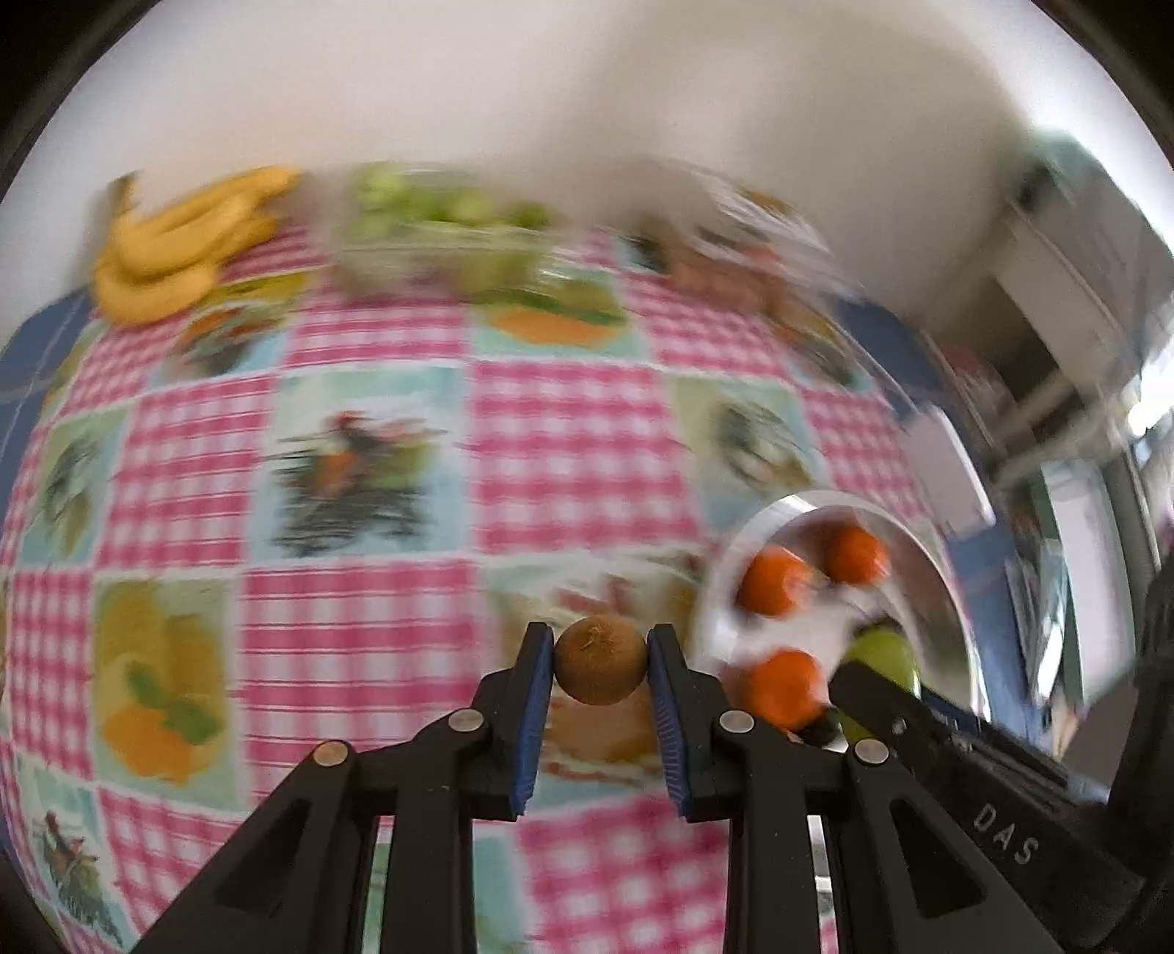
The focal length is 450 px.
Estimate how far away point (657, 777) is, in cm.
18.5
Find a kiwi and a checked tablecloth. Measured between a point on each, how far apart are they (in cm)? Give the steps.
Kiwi: pixel (600, 660), depth: about 11.2 cm
Checked tablecloth: pixel (573, 439), depth: about 25.1 cm
Offset across the image: about 8.1 cm
Depth offset = 25.1 - 11.2 = 13.9 cm
Straight-line distance = sqrt(offset across the image^2 + depth offset^2) = sqrt(8.1^2 + 13.9^2) = 16.1 cm
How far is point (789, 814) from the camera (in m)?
0.054
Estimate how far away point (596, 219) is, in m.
0.365
